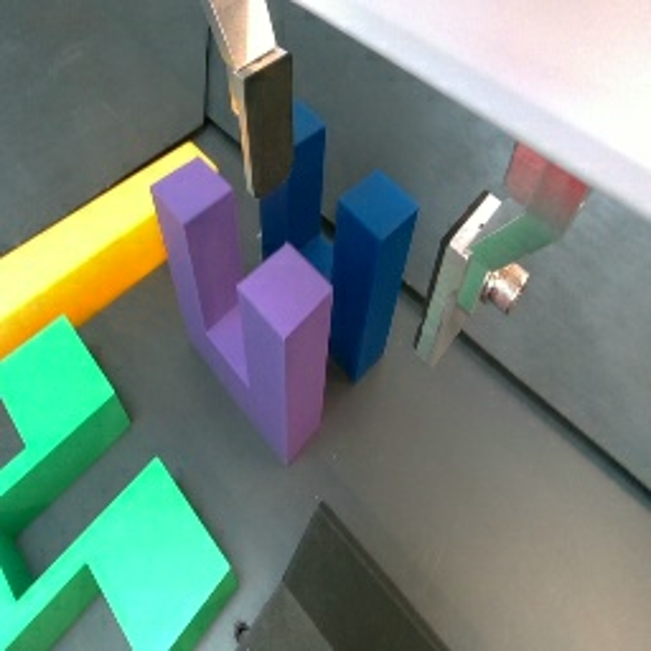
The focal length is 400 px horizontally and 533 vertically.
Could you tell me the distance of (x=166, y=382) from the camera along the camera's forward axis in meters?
0.262

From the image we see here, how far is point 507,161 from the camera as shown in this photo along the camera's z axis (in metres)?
0.272

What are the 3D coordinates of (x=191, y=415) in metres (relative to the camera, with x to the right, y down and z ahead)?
(-0.080, 0.042, 0.253)

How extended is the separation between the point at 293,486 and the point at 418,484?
0.247 feet

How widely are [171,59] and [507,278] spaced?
1.178 feet

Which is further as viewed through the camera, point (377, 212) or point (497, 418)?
point (497, 418)

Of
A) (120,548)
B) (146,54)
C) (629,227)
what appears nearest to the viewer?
(120,548)

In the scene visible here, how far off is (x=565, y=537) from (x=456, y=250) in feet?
0.623

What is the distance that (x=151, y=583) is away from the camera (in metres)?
0.180

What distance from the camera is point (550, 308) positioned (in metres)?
0.262

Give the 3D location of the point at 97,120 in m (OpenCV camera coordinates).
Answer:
(-0.185, -0.131, 0.331)

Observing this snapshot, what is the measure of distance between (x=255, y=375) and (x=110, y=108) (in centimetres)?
25.2

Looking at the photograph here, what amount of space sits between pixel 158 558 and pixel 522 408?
0.233m

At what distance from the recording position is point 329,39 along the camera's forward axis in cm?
32.5

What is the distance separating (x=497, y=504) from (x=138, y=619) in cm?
19.8

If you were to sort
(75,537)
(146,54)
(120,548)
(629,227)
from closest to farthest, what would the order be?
1. (120,548)
2. (75,537)
3. (629,227)
4. (146,54)

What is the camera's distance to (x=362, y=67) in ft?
1.030

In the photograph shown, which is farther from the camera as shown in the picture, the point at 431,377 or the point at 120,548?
the point at 431,377

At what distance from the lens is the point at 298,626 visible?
0.196m

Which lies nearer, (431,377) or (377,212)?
(377,212)

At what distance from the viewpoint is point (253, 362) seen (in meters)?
0.200

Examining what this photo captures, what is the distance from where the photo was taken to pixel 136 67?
1.140ft

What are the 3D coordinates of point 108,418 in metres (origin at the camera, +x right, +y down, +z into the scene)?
(-0.121, 0.039, 0.228)
